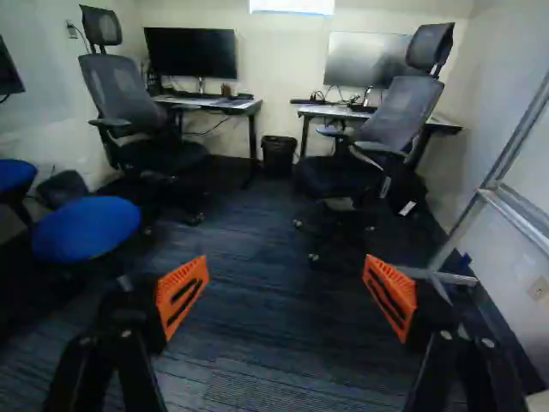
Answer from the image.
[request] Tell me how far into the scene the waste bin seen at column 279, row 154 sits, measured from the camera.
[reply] Around 217 cm
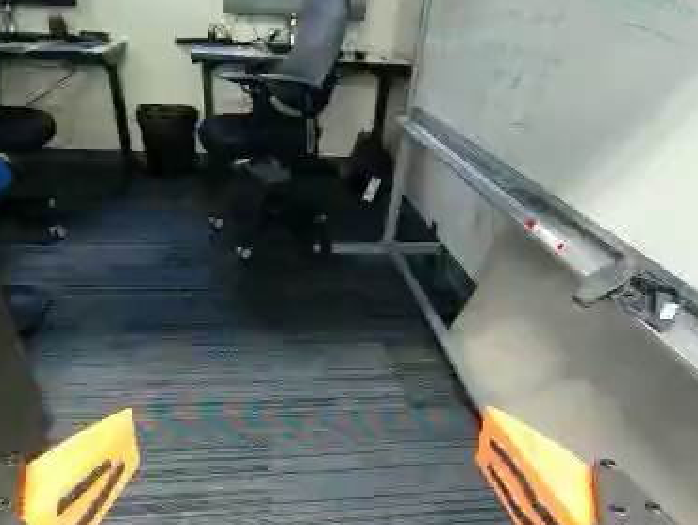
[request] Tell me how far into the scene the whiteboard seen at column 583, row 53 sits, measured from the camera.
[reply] Around 100 cm
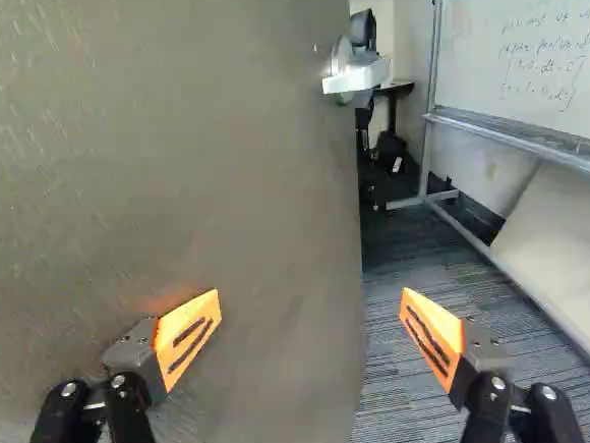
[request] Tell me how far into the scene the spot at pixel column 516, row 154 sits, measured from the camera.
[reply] Around 125 cm
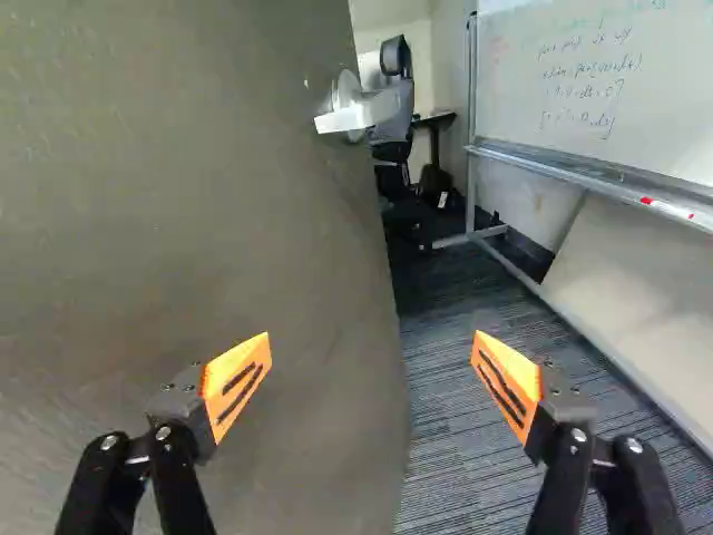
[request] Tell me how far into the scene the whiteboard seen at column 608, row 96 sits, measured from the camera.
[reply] Around 73 cm
